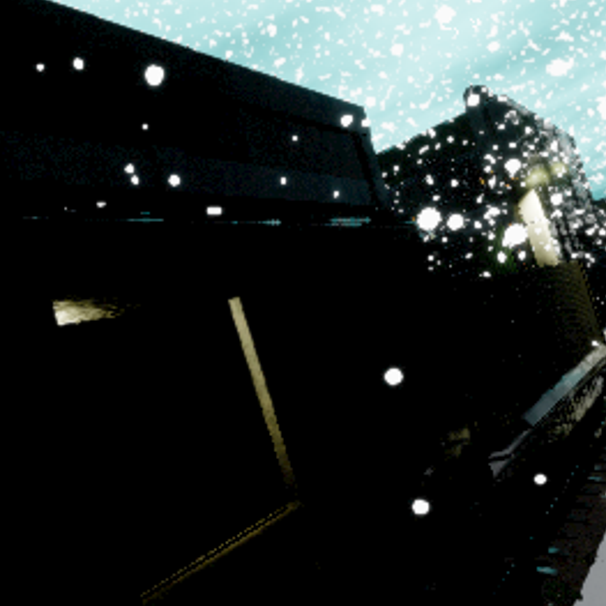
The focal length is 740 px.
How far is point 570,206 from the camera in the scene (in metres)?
57.0

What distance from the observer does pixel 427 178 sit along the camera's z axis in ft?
86.0

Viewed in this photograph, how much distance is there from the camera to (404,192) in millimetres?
49509

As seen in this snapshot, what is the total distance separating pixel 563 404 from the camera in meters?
15.0

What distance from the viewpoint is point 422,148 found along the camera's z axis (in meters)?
44.6

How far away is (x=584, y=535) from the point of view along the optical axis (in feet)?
38.0
